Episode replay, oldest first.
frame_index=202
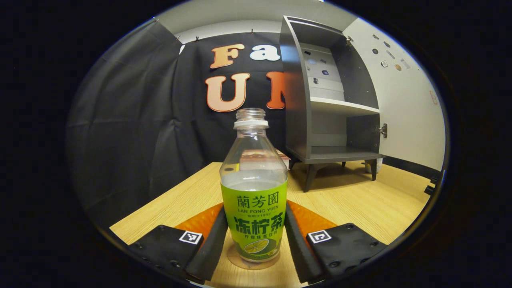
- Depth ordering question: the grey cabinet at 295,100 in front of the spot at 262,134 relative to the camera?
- No.
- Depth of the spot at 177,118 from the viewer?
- 75.2 centimetres.
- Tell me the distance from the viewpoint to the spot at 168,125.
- 71.6 centimetres.
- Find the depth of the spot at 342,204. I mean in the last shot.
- 27.9 centimetres.
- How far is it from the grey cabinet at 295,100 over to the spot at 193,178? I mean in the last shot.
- 57.4 centimetres.
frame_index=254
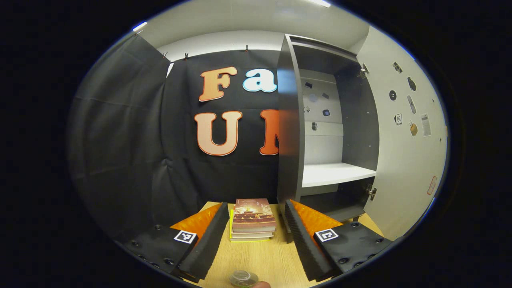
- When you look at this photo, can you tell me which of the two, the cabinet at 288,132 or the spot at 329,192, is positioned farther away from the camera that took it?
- The spot at 329,192.
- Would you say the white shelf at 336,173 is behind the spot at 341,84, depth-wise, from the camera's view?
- No.
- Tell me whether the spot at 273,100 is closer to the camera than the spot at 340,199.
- No.
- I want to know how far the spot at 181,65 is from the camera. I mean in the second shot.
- 73.1 centimetres.
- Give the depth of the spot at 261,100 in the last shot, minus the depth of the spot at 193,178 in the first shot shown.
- 21.9 centimetres.
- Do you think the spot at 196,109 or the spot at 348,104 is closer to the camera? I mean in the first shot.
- The spot at 348,104.
